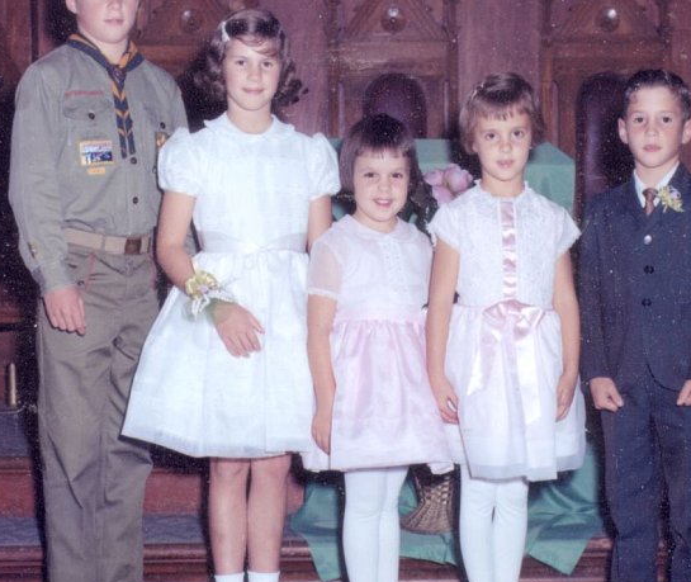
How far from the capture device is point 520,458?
9.04 ft

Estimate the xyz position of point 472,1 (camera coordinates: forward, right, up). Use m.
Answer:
(5.76, 0.57, 1.29)

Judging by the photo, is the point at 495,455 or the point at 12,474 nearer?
the point at 495,455

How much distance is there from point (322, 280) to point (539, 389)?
21.0 inches

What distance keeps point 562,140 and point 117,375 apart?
10.5 feet

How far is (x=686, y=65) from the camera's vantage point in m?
5.68

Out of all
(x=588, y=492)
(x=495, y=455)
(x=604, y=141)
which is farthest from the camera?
(x=604, y=141)

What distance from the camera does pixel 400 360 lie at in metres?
2.85

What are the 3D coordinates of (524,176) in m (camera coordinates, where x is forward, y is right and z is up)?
(3.44, 0.48, 0.31)

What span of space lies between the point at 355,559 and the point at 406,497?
872mm

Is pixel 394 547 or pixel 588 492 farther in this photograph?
pixel 588 492

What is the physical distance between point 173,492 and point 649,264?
172cm

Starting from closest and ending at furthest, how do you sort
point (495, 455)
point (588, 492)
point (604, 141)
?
point (495, 455)
point (588, 492)
point (604, 141)

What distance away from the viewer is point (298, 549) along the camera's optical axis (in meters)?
3.40

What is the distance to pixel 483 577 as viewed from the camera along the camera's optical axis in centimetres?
283

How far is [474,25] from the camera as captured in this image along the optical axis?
577 centimetres

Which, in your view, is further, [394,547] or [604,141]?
[604,141]

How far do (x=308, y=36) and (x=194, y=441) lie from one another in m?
3.32

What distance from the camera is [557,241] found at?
2.92 meters

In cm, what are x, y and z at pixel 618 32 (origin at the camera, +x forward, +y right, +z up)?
(568, 121, 115)

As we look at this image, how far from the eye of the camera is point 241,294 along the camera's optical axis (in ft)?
9.37

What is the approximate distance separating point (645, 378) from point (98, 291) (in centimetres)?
125

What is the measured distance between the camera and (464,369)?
282 cm
